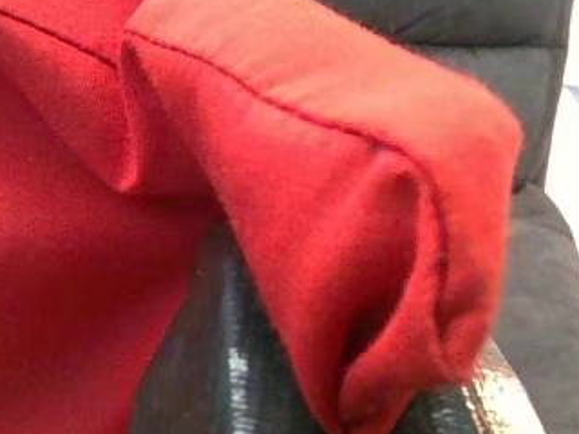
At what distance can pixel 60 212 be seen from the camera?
0.09 metres

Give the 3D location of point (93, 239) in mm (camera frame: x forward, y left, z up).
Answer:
(87, 24, -3)

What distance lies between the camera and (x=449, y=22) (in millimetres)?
962

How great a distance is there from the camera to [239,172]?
0.207 feet

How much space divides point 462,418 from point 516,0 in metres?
0.96

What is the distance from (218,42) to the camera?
67 mm

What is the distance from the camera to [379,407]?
0.193ft

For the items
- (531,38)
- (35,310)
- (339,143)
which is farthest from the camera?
(531,38)

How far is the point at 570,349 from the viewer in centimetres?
67.5

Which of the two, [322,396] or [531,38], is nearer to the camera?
[322,396]

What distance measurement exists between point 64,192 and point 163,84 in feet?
0.07

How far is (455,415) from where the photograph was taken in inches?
2.46

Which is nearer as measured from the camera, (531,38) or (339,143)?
(339,143)

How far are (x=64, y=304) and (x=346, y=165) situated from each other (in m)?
0.05

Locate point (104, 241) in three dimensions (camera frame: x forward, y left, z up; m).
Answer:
(0.087, 0.023, -0.003)

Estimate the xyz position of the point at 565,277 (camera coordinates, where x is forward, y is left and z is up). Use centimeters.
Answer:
(81.8, -29.1, -6.6)

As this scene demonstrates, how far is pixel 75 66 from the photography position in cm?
8.1

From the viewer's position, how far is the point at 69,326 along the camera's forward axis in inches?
3.51

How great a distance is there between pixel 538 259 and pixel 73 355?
817 millimetres

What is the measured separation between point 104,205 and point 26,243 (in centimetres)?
1.0

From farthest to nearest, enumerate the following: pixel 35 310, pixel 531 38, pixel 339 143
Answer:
pixel 531 38 > pixel 35 310 > pixel 339 143
